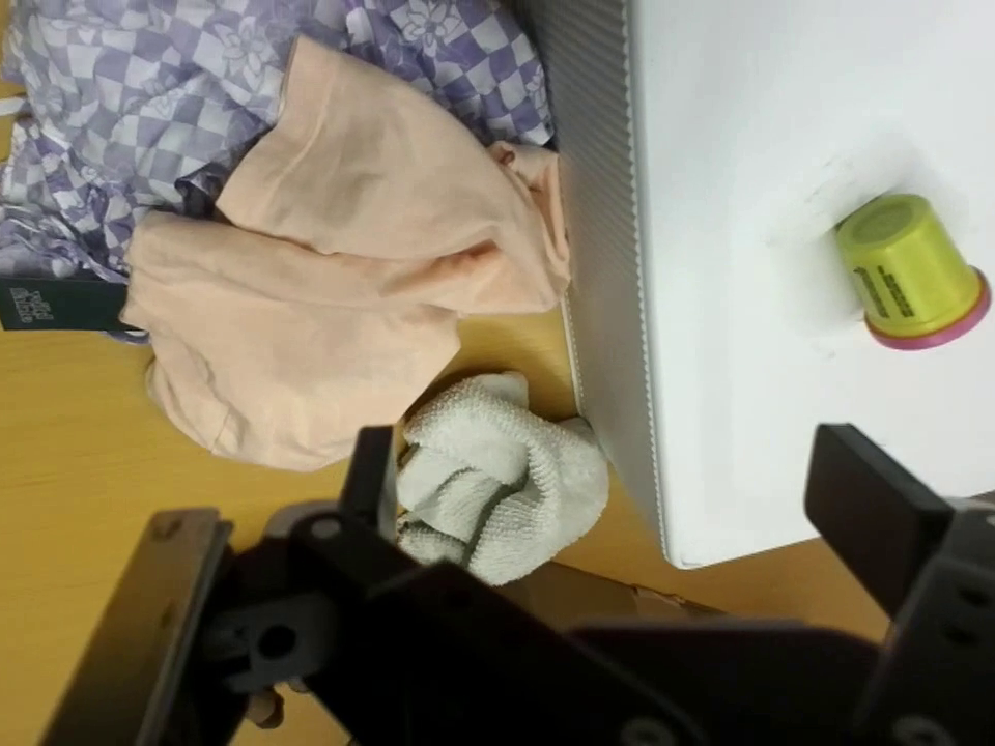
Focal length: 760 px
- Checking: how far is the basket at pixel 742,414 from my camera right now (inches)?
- ~15.3 inches.
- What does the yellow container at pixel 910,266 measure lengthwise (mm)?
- ~68 millimetres.
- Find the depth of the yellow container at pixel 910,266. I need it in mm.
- ~313 millimetres.
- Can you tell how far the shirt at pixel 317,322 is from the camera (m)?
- ~0.418 metres.
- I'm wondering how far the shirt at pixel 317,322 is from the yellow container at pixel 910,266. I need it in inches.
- ~11.2 inches.
